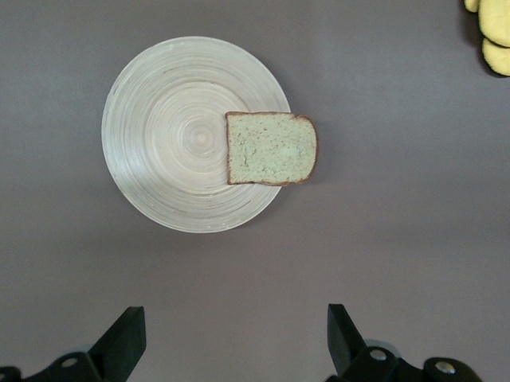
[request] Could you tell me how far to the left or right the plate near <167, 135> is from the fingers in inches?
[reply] 5.5 inches left
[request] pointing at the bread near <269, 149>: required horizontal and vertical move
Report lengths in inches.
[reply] 1.1 inches right, 4.1 inches up
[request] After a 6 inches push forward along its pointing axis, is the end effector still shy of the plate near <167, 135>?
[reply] yep
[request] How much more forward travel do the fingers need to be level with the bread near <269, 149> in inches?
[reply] 12.5 inches
